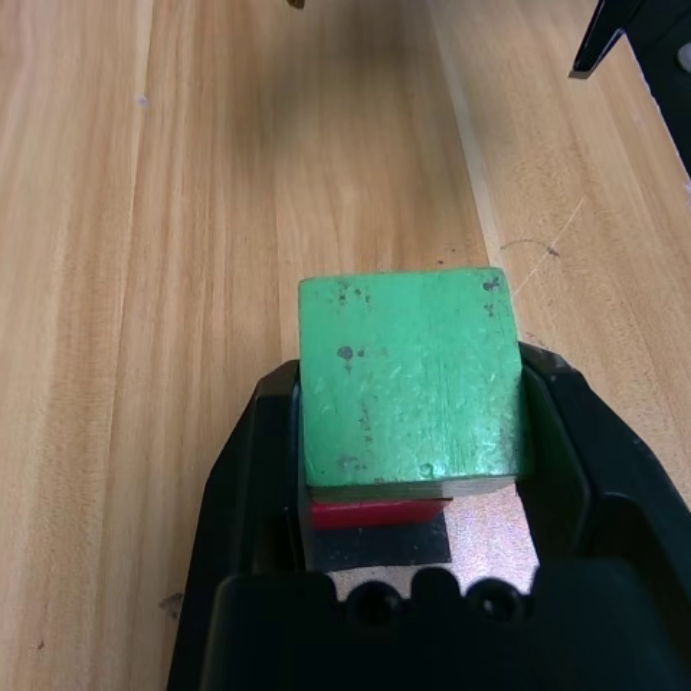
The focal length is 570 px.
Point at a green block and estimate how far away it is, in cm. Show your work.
Location: (416, 411)
Opposite edges: (302, 391), (520, 379)
Size in pixels = √((520 - 302)² + (391 - 379)²) = 218 px
Real size ≈ 4.0 cm
Distance from the camera = focal length · real size / size in pixels = 570 · 4.0 / 218 = 10.5 cm
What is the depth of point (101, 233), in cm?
22.5
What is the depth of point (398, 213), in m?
0.228
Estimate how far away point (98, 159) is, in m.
0.241
